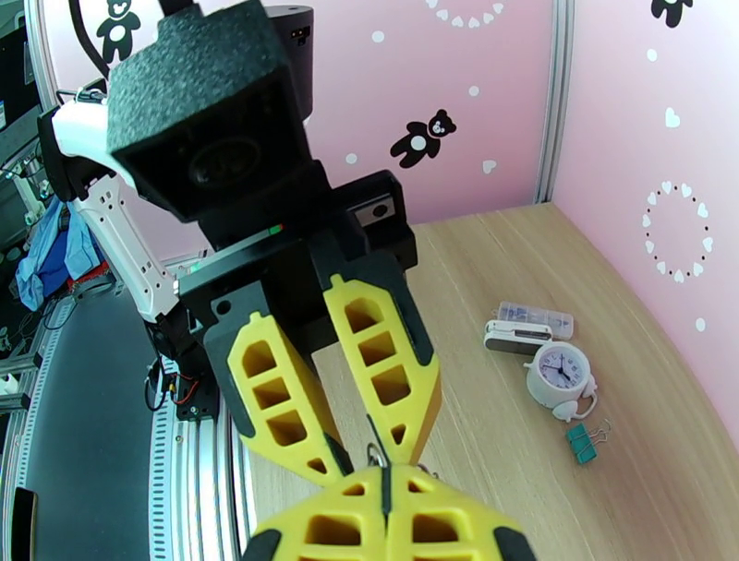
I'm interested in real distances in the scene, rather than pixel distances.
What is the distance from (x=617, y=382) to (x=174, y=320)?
63.4cm

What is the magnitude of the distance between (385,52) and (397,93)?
8.9cm

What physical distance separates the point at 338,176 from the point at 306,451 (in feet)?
2.314

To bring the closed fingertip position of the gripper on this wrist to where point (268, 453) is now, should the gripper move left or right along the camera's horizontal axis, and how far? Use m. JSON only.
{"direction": "left", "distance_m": 0.037}

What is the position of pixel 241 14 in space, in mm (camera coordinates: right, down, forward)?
(-28, -55, 58)

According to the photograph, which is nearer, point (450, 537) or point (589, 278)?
point (450, 537)

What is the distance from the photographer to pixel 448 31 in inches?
23.54

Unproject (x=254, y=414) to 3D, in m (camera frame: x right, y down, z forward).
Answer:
(-0.040, 0.039, 0.112)

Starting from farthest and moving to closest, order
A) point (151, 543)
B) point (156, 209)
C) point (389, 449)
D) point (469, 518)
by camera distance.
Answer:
point (156, 209)
point (151, 543)
point (389, 449)
point (469, 518)

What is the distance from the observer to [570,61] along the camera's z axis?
643mm

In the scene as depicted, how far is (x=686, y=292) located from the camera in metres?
0.495

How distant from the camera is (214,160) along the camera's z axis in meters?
0.073

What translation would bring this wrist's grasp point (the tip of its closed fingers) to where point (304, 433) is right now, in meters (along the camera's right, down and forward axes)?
(-0.027, -0.003, 0.027)

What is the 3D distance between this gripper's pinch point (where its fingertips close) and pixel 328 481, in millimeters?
24

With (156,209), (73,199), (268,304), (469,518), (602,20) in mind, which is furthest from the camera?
(156,209)

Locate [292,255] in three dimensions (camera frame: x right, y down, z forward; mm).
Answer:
(-32, -13, 136)

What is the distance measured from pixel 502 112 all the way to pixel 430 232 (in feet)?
1.020

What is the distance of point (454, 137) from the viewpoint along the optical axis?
0.755m

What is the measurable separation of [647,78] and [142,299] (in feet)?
2.760

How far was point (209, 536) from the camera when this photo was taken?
365 millimetres

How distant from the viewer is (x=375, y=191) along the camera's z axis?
143 mm

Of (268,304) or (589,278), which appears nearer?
(268,304)

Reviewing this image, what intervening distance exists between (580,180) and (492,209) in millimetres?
233

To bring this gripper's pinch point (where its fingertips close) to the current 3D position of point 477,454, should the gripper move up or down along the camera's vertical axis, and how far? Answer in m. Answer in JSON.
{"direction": "down", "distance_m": 0.155}

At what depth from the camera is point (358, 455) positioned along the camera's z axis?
0.452 m

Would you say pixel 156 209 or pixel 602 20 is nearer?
pixel 602 20

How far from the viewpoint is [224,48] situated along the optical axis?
0.184ft
